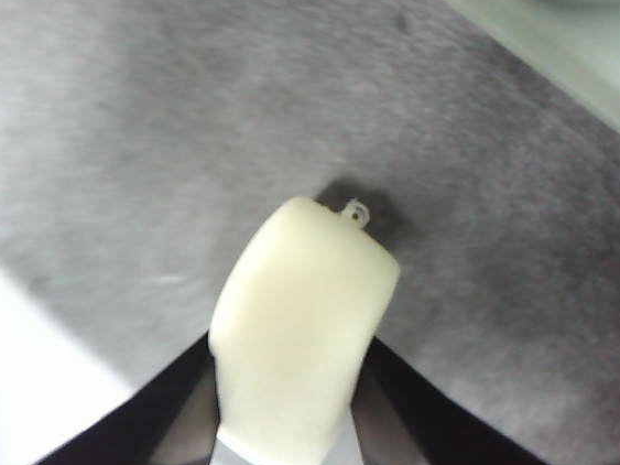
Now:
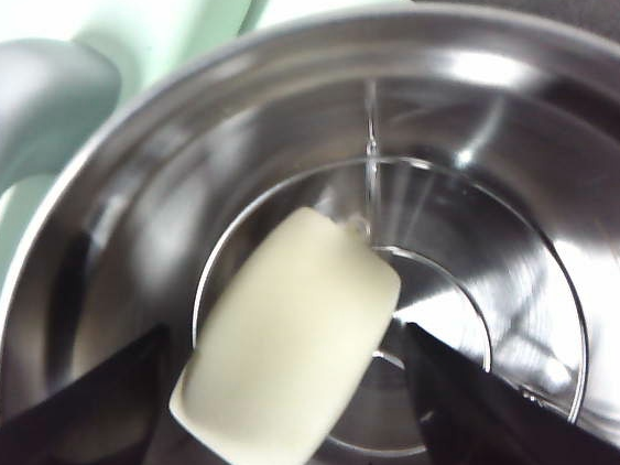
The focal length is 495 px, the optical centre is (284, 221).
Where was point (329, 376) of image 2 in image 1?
moved
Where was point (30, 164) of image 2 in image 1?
out of view
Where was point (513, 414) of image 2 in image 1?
on the gripper
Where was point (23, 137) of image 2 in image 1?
out of view
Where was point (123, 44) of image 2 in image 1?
out of view
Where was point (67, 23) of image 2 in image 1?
out of view
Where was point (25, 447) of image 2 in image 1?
on the gripper
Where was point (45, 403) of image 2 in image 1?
on the gripper
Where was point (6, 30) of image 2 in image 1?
out of view
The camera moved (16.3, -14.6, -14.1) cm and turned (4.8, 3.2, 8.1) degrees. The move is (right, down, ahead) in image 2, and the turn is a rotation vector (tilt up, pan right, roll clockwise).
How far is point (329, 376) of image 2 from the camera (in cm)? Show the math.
Same point in image 1: it moved, so can't triangulate
Depth by eye ≈ 10.5 cm
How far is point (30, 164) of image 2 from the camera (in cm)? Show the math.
Same point in image 1: out of view, so can't triangulate
Depth by eye ≈ 12.6 cm
